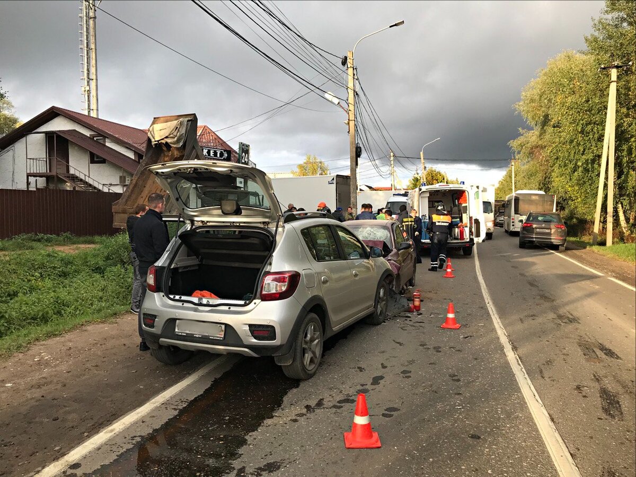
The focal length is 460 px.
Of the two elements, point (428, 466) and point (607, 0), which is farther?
point (607, 0)

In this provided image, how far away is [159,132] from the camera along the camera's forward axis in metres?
11.0

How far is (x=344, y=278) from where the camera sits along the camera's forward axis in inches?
219

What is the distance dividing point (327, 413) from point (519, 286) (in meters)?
8.01

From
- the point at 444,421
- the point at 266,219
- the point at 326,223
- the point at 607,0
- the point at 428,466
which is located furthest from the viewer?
the point at 607,0

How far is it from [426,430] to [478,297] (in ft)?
19.9

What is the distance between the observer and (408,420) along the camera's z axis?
382 centimetres

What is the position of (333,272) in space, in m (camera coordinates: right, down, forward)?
(0.17, 0.38, 5.27)

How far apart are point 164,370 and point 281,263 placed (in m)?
1.90

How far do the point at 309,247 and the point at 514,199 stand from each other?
86.9ft

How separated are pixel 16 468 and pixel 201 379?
183 centimetres

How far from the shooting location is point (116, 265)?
10500 millimetres

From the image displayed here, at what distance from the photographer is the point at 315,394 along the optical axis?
14.4ft

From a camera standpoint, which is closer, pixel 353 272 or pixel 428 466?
pixel 428 466

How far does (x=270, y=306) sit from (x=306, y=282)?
50 cm

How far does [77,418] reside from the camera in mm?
3906

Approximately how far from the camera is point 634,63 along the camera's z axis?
66.5ft

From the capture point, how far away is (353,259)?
6004 mm

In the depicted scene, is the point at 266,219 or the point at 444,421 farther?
the point at 266,219

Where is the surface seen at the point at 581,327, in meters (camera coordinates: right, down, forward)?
(4.00, 1.36, 7.03)

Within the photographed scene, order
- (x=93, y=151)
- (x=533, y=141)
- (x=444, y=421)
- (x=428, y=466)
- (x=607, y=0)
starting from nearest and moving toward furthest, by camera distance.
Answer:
(x=428, y=466)
(x=444, y=421)
(x=607, y=0)
(x=93, y=151)
(x=533, y=141)

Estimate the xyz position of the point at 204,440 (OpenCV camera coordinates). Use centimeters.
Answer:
(-85, 153, 349)

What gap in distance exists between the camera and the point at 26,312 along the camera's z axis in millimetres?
7008
